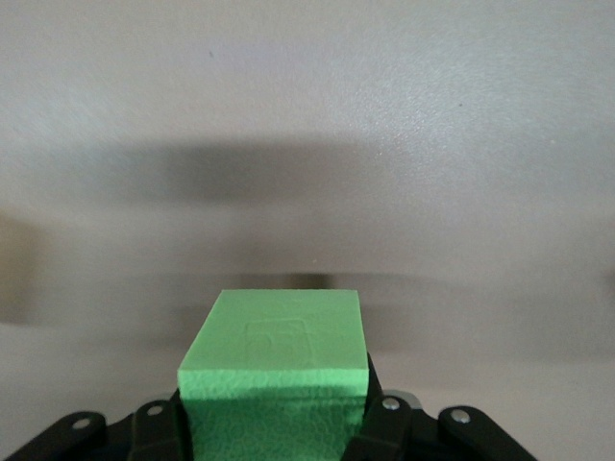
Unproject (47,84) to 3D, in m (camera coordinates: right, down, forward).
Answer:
(-0.129, -0.073, 0.182)

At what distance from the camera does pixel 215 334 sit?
0.13m

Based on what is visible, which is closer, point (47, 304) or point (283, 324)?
point (283, 324)

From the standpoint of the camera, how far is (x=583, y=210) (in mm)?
177

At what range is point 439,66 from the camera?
16.6cm

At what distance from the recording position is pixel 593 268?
183 mm

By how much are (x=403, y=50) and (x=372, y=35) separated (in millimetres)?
15

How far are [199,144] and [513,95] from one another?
0.15 meters

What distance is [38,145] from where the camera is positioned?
0.19 m

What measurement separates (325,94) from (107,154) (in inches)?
4.49

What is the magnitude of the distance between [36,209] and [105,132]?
0.199 ft

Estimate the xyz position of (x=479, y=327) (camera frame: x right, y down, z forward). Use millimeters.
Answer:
(90, 51, 196)

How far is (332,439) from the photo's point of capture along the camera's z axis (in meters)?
0.12

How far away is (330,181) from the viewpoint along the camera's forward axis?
183 mm

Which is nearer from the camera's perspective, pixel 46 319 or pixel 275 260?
pixel 275 260

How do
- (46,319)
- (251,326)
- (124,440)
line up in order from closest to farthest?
(124,440)
(251,326)
(46,319)

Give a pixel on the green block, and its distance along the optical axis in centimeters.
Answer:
(277, 370), 11.0 centimeters

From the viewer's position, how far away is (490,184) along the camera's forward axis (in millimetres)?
177
